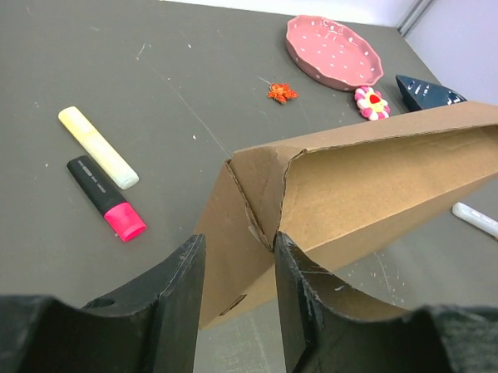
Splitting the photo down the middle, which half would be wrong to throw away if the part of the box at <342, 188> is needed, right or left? right
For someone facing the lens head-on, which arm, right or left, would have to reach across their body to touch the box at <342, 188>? right
